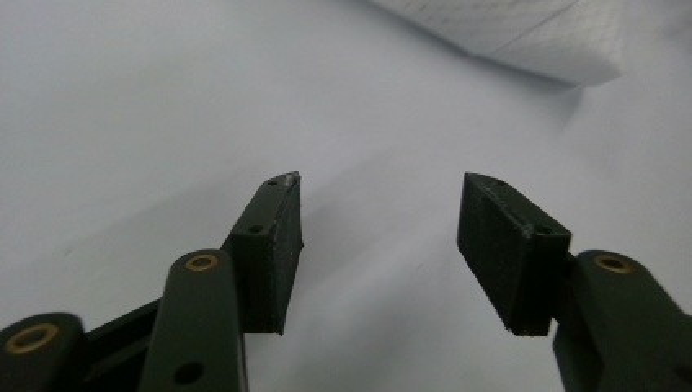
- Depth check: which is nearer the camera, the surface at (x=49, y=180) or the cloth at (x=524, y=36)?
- The surface at (x=49, y=180)
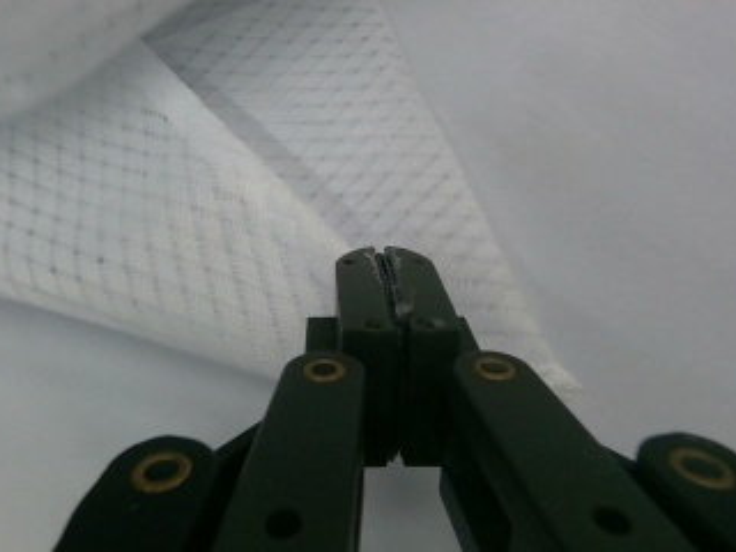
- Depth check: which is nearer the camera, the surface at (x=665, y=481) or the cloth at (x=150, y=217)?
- The surface at (x=665, y=481)
